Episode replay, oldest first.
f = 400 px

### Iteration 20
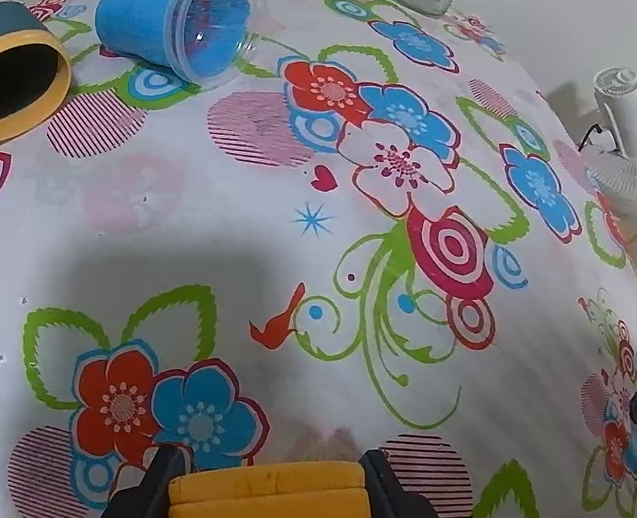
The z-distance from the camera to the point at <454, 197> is 8.6 in.
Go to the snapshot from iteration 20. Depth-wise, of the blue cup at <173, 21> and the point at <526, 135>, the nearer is the blue cup at <173, 21>.

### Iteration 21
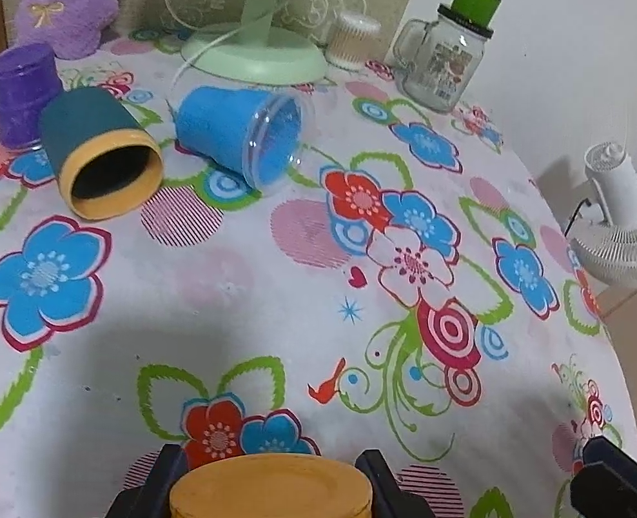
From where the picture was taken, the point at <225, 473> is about 3.7 in away.

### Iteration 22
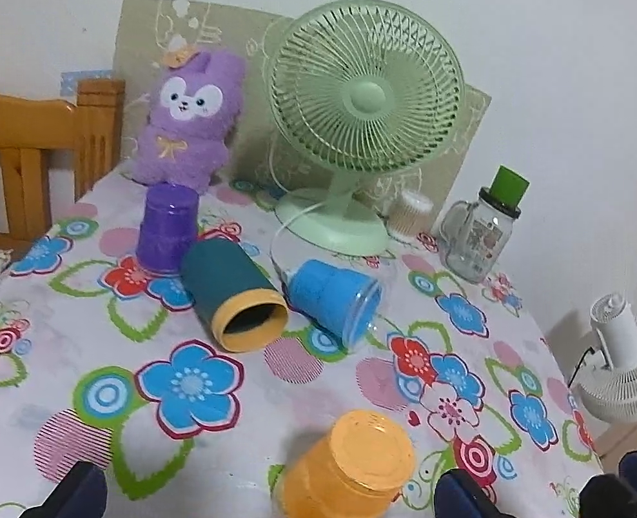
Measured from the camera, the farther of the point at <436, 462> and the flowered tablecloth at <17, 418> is the point at <436, 462>.
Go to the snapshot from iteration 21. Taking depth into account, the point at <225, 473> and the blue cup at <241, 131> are 8.0 in apart.
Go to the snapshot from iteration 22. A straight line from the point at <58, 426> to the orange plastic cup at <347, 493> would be 7.9 in long.
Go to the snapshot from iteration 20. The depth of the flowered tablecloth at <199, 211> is 6.5 in.
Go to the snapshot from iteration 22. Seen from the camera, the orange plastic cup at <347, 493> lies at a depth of 7.1 in.
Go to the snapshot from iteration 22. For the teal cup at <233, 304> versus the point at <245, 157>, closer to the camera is the teal cup at <233, 304>.
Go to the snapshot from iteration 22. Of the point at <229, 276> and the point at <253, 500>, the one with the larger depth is the point at <229, 276>.
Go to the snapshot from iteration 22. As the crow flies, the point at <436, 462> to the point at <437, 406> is 2.6 in.
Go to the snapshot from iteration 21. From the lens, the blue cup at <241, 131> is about 9.4 in away.
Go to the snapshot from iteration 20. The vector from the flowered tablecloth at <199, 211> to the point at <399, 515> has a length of 5.4 in.
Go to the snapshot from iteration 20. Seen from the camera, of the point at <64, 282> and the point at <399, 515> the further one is the point at <64, 282>.
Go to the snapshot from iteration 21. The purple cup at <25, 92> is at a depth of 8.8 in.
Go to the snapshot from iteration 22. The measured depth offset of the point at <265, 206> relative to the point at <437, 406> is 9.4 in.
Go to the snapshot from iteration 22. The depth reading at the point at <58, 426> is 8.4 in.
